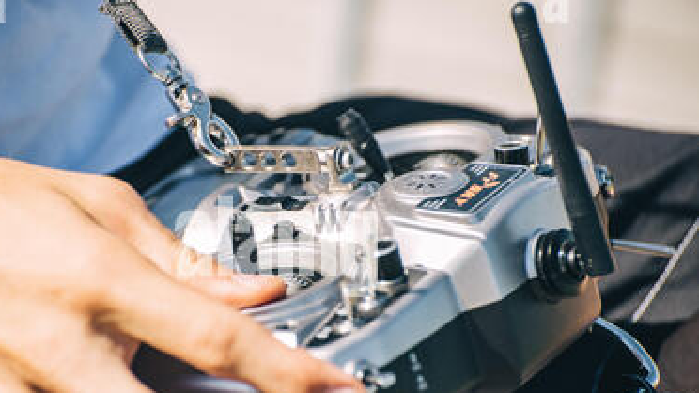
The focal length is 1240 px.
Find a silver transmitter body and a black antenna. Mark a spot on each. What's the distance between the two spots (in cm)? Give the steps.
Silver transmitter body: at (386, 281), depth ≈ 38.4 cm
Black antenna: at (562, 145), depth ≈ 38.6 cm
Difference across the image ≈ 6.9 cm
Depth difference = 38.6 - 38.4 = 0.2 cm
Total distance = √(difference across the image² + depth difference²) = √(6.9² + 0.2²) = 6.9 cm
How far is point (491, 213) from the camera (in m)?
0.400
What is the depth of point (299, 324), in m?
0.379
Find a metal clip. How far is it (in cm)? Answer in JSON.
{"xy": [295, 162], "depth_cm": 44.2}
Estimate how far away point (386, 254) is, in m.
0.384
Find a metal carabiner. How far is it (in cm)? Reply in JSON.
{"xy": [201, 123], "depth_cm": 47.3}
